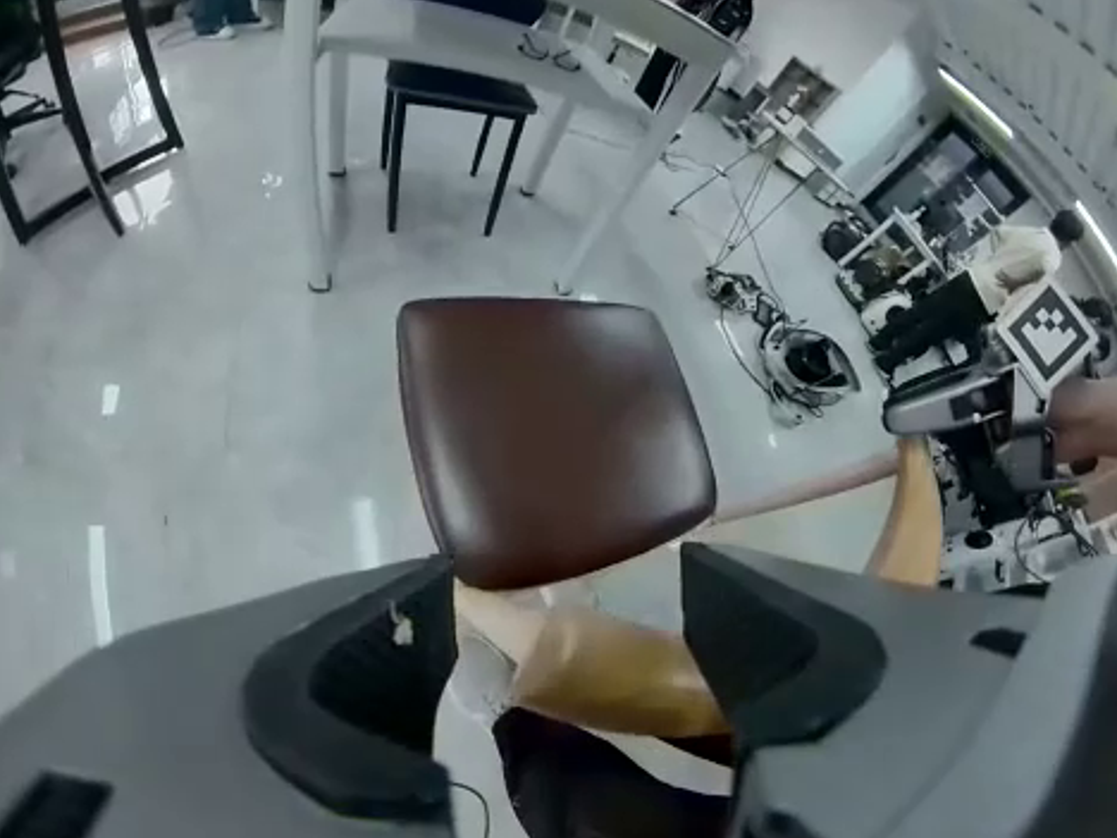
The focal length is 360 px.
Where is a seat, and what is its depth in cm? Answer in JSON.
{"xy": [562, 459], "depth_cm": 37.7}
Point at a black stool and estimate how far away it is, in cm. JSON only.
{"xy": [411, 84], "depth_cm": 66.4}
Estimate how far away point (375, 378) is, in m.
0.756
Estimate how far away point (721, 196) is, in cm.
222.5
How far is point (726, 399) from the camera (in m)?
1.203
